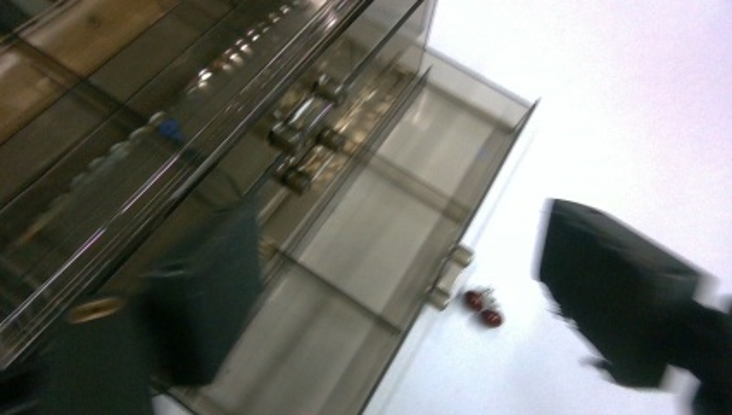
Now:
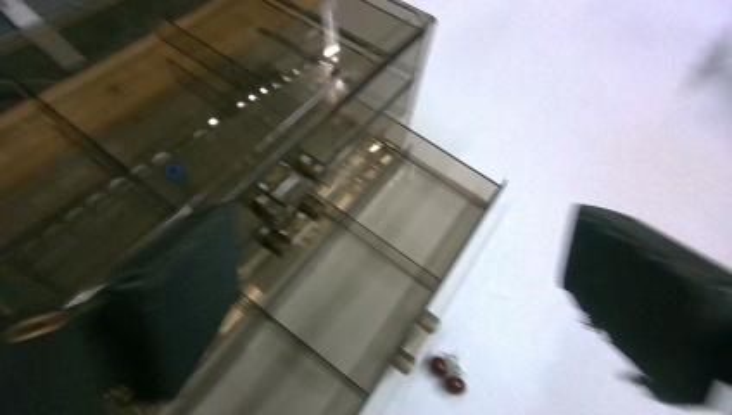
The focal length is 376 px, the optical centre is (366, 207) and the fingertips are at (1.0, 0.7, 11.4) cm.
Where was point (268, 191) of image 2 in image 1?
[284, 119]
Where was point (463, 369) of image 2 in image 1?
[499, 302]
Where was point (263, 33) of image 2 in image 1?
out of view
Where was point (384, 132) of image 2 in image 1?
[398, 55]
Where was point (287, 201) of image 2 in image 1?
[304, 129]
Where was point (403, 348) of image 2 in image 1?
[436, 284]
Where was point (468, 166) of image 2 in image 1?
[494, 88]
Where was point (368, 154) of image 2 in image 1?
[381, 84]
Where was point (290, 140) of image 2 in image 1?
[298, 65]
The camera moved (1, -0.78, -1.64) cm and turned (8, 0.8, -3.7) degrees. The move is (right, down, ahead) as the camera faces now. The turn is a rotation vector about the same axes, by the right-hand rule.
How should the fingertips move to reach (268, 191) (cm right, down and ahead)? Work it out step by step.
Match in image 1: (284, 119)
Lens distortion: small
Without the rotation = (284, 119) rotated by (-8, -0.8, 3.7) degrees = (285, 168)
Parallax in y = 168 − 191 = -23 px
Pixels from centre = 168 − 207 = -39 px
Depth = (focal length × move down − pixels from centre × move ahead) ÷ parallax = (376 × (-0.78) − (-39) × (-1.64)) ÷ (-23) = (-293.28 − 63.96) ÷ (-23) = -357.24 ÷ (-23) = 15.5 cm
Right of the camera = (x − centre x) × depth ÷ focal length = (268 − 366) × 15.5 ÷ 376 = -4.0 cm
Down from the camera = (y − centre y) × depth ÷ focal length = (191 − 207) × 15.5 ÷ 376 = -0.7 cm
Offset = (right, down, depth) − fingertips = (-4.0, -0.7, 15.5) − (1.0, 0.7, 11.4) = (-5.0, -1.4, 4.1) cm
Between the fingers? no
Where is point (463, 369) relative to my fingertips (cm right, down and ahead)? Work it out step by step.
Match in image 1: (499, 302)
Lens distortion: small
Without the rotation = (499, 302) rotated by (-8, -0.8, 3.7) degrees = (491, 368)
Parallax in x = 491 − 463 = 28 px
Pixels from centre = 491 − 366 = 125 px
Depth = (focal length × move right − pixels from centre × move ahead) ÷ parallax = (376 × 1 − 125 × (-1.64)) ÷ 28 = (376 − (-205)) ÷ 28 = 581 ÷ 28 = 20.8 cm
Right of the camera = (x − centre x) × depth ÷ focal length = (463 − 366) × 20.8 ÷ 376 = 5.4 cm
Down from the camera = (y − centre y) × depth ÷ focal length = (369 − 207) × 20.8 ÷ 376 = 9.0 cm
Offset = (right, down, depth) − fingertips = (5.4, 9.0, 20.8) − (1.0, 0.7, 11.4) = (4.4, 8.3, 9.4) cm
Between the fingers? no
